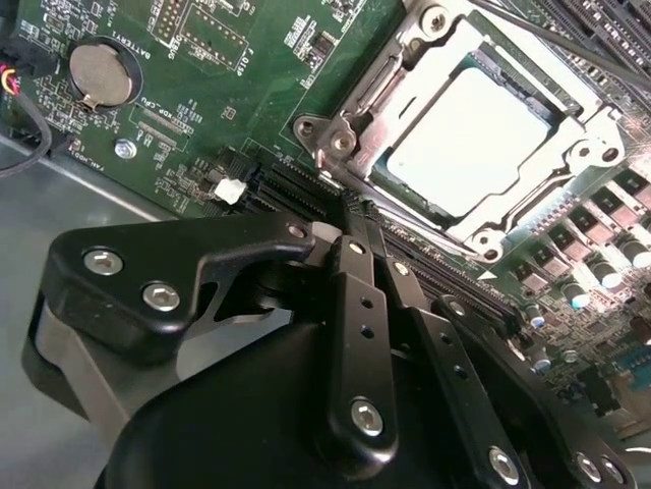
Q1. Depth estimate for the thin locking lever located at (580,49), please. Answer in inches. Digits only.
A1. 4.9

Q2. dist the surface at (415,98) to the surface at (81,406) (inches)? Digits only.
A2. 4.8

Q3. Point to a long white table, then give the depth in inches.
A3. no long white table in this image

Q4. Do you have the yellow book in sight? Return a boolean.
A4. false

Q5. Please determine whether the surface at (139,358) is closer to the camera than the surface at (150,138). Return a boolean.
A5. true

